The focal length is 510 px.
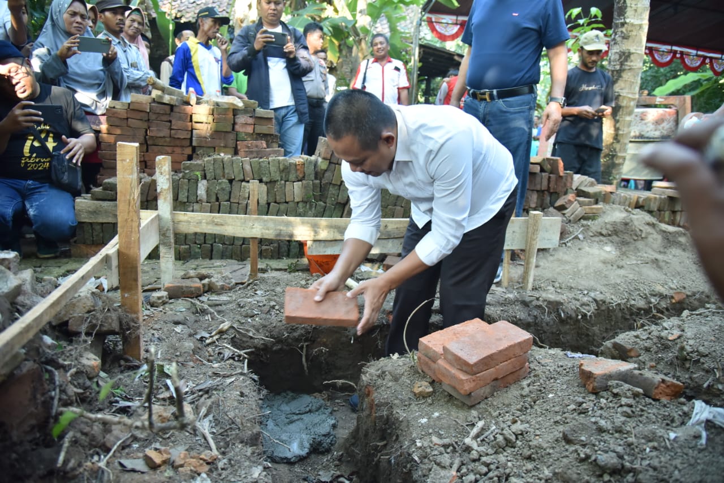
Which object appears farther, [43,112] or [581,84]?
[581,84]

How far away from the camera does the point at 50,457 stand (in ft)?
5.85

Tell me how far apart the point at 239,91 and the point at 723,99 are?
29.9 feet

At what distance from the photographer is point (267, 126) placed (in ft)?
17.3

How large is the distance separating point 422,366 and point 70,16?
15.7 feet

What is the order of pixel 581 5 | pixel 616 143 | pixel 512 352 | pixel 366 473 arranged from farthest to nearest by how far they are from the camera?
pixel 581 5 > pixel 616 143 > pixel 366 473 > pixel 512 352

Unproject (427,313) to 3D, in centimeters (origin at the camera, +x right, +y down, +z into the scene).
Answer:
(43, 48, 337)

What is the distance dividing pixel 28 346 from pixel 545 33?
3.94m

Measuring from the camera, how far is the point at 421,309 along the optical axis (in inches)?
131

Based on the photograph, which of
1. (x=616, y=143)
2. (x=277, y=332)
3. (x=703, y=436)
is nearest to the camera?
(x=703, y=436)

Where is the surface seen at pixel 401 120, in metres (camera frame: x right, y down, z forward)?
(0.20, -0.61, 2.58)

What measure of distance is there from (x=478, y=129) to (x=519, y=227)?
188 cm

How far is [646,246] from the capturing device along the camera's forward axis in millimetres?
5469

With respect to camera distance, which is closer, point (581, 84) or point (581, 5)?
point (581, 84)

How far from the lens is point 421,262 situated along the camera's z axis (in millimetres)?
2670

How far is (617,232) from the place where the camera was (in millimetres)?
5496

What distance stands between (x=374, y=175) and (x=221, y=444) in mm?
1485

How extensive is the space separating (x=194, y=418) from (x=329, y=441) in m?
1.63

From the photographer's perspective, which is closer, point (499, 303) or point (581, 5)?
point (499, 303)

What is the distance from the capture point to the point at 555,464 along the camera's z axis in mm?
2090

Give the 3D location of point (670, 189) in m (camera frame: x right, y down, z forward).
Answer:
(3.84, -0.65, 6.34)

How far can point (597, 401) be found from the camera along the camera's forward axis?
2.33m

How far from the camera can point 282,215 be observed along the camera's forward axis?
5.01 metres
